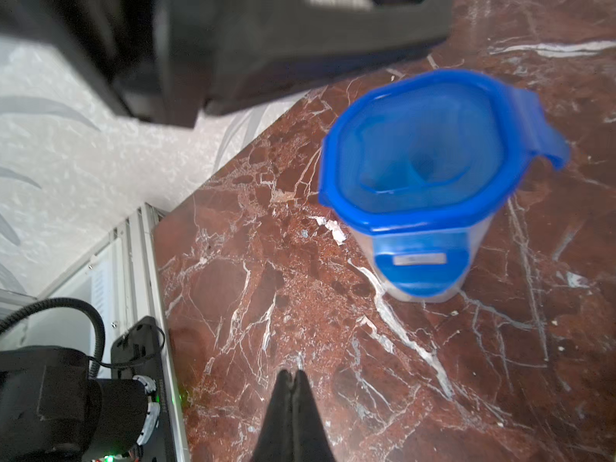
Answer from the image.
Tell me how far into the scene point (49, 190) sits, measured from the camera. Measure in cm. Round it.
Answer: around 38 cm
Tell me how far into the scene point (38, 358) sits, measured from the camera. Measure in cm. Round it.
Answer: around 19 cm
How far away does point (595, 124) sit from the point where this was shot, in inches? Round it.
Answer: around 9 in
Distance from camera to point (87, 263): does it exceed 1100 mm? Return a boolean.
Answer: false
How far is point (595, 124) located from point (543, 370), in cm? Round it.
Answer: around 20 cm
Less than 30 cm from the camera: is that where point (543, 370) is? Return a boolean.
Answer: true
